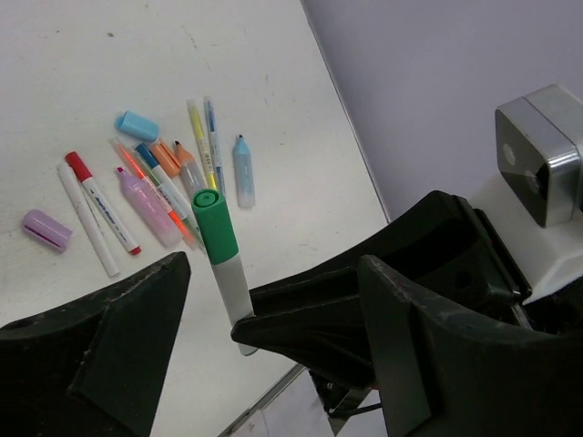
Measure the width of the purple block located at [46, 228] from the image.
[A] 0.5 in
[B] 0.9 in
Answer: B
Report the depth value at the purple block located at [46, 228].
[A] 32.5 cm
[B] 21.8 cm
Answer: A
